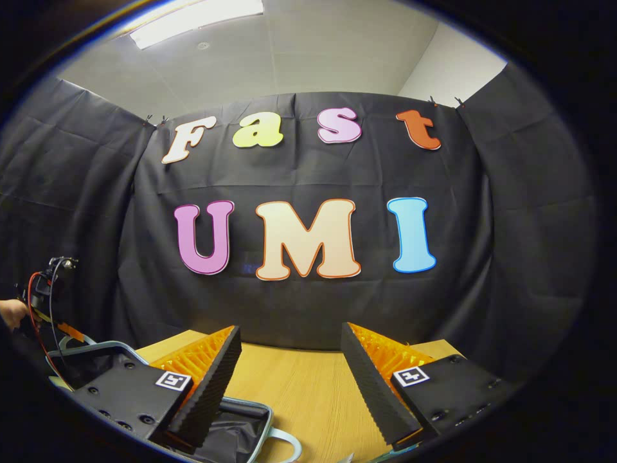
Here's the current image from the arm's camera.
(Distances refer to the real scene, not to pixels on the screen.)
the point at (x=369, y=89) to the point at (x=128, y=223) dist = 100 inches.
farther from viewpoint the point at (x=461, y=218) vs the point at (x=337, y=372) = The point at (x=461, y=218).
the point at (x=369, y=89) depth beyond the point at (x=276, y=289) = 39 inches.
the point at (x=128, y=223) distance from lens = 29 inches.
